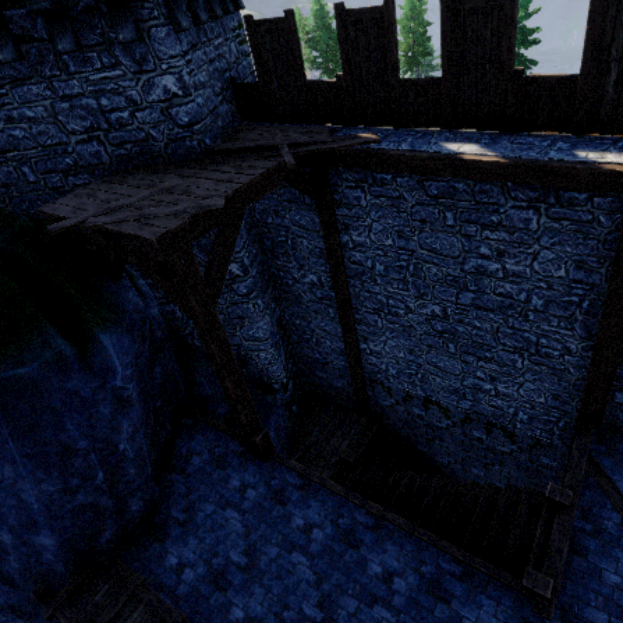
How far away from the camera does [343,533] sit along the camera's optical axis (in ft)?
24.9

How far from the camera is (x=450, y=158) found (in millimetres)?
6404

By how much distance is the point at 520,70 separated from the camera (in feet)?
19.7

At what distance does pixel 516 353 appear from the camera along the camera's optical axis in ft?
26.6

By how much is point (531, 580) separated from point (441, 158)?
6186mm

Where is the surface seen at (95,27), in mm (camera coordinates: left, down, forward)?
(3296, -4391, 6813)

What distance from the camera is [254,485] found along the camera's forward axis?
28.3 feet

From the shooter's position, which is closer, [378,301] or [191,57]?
[191,57]

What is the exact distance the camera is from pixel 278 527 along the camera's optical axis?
7917 mm

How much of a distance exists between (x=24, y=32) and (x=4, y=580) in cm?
907

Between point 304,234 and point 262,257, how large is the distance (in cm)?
157

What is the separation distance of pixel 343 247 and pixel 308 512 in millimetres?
4938

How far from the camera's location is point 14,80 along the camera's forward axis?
7.47 m

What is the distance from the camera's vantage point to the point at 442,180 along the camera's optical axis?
6.85 m

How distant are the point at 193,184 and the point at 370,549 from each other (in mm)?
6376

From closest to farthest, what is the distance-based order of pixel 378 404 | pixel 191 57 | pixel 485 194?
pixel 485 194, pixel 191 57, pixel 378 404

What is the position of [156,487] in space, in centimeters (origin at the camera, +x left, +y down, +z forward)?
(271, 308, 847)

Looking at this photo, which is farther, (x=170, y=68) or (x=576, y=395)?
(x=576, y=395)

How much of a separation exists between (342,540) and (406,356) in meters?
4.04

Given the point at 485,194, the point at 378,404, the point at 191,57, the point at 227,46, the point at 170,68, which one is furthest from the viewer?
the point at 378,404

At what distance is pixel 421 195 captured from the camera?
725 centimetres

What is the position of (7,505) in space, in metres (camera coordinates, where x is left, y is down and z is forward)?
(4.81, 3.04, 7.83)

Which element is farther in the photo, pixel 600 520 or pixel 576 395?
pixel 576 395
